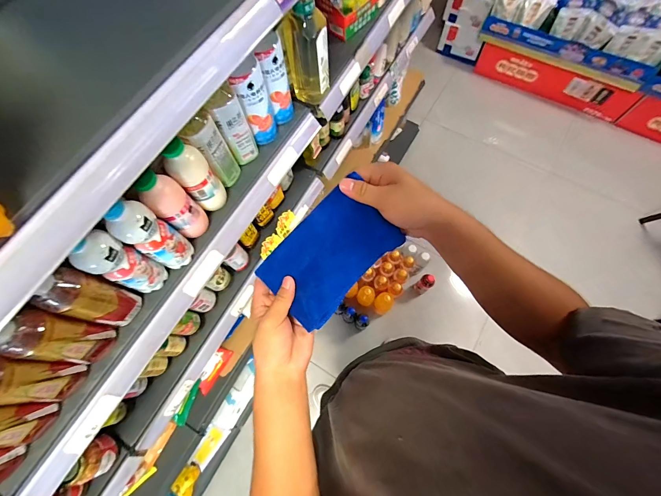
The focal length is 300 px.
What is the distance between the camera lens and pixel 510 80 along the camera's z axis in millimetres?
1837

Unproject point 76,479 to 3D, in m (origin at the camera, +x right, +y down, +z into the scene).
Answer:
(-0.530, 0.481, 0.633)

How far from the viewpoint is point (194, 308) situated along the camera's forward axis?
0.761 meters

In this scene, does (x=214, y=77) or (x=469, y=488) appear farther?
(x=214, y=77)

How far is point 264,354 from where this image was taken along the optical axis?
362 mm

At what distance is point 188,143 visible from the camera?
504 millimetres

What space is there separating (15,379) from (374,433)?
0.482 meters

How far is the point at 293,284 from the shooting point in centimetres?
38.9

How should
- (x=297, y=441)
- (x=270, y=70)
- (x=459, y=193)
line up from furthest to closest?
(x=459, y=193) > (x=270, y=70) > (x=297, y=441)

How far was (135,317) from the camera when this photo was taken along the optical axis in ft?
1.840

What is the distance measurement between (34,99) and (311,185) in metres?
0.636

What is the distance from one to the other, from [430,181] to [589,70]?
38.67 inches

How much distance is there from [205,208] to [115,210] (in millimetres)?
180

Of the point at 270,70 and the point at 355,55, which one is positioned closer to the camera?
the point at 270,70

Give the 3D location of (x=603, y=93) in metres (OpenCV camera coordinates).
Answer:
(1.457, -0.822, 1.623)

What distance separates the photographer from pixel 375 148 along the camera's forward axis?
4.303 feet

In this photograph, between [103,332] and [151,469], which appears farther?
[151,469]

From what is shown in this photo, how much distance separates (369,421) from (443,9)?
2.255 metres

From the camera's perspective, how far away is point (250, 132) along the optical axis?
0.612 metres

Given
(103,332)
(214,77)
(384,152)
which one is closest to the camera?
(214,77)

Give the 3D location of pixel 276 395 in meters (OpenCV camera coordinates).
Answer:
(-0.063, 0.173, 0.359)

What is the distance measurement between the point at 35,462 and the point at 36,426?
0.199 ft

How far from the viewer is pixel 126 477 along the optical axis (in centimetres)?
77.7
